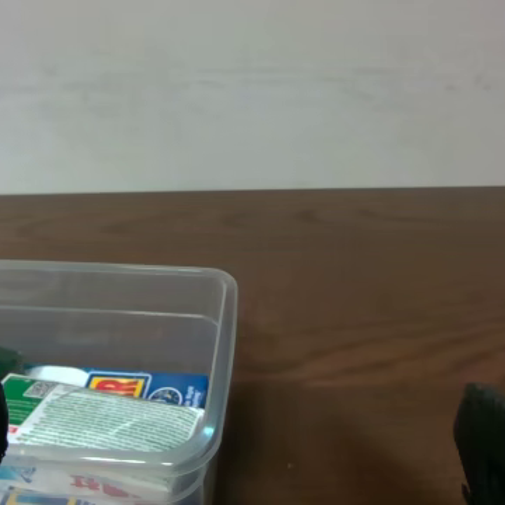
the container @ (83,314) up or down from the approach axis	Down.
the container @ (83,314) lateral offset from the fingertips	0.100 m to the left.
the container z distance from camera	0.305 m.
